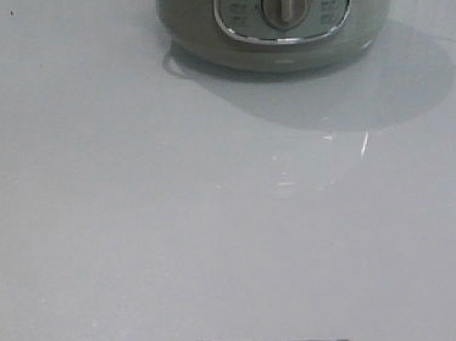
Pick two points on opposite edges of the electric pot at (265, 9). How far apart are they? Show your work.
Real span ≈ 22.7 cm
Opposite edges: (157, 9), (387, 9)
Span in pixels = 387 - 157 = 230 px
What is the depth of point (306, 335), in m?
0.370
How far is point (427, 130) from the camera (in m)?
0.536
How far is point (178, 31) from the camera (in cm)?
59.1
